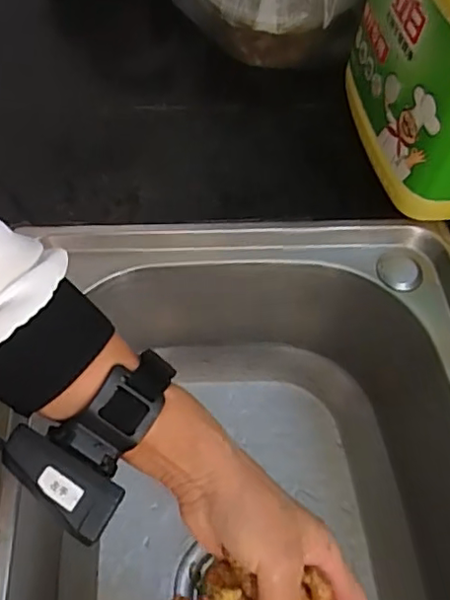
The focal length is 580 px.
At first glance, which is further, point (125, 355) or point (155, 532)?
point (155, 532)

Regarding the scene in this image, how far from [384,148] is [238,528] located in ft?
1.06

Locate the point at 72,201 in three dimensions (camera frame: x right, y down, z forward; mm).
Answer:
(-136, -88, 506)

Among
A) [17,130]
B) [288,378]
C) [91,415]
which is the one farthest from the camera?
[288,378]

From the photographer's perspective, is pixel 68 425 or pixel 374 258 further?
pixel 374 258

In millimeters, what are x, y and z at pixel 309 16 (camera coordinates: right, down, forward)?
(82, -276, 543)

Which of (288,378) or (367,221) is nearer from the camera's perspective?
(367,221)

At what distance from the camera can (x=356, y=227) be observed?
1.686ft

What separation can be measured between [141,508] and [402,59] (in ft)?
1.52

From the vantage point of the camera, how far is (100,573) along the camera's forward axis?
1.804 ft

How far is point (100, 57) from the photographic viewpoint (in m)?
0.83

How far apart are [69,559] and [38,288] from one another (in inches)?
12.28

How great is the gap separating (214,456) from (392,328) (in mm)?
251

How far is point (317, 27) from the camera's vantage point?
0.56 meters

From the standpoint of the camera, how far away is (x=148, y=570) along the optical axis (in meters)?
0.56

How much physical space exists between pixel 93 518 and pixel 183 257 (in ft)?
0.79

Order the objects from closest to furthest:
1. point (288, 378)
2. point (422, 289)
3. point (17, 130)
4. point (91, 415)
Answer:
point (91, 415) → point (422, 289) → point (17, 130) → point (288, 378)

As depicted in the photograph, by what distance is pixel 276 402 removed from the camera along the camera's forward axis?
632mm

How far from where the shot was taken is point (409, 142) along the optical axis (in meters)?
0.46

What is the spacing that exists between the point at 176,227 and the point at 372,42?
0.23 meters

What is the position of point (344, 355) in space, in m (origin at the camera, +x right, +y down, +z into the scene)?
(0.116, 0.051, 0.597)

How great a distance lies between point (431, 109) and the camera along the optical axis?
1.390 ft

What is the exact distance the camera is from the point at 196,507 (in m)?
0.35
